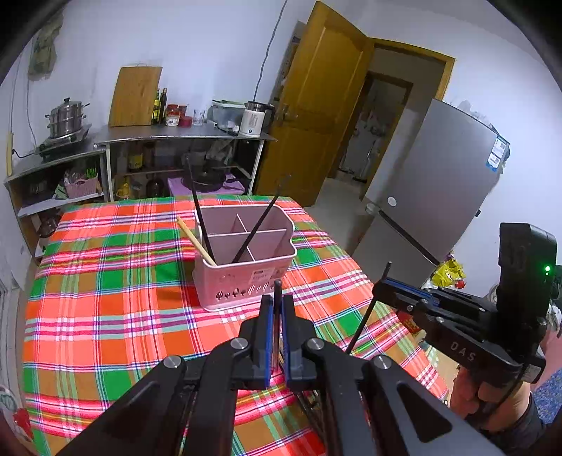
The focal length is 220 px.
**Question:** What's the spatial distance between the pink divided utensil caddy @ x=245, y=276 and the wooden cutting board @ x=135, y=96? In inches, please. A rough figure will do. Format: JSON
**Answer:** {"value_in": 60}

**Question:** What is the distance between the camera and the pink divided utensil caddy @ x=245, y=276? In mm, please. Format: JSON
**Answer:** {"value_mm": 319}

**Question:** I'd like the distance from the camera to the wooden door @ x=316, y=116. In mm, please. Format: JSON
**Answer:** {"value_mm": 1567}

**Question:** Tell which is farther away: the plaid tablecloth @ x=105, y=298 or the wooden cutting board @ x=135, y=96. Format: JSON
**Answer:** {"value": "wooden cutting board"}

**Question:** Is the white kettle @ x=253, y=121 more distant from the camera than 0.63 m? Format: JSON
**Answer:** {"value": true}

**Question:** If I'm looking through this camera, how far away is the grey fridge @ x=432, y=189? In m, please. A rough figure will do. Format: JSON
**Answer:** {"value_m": 0.90}

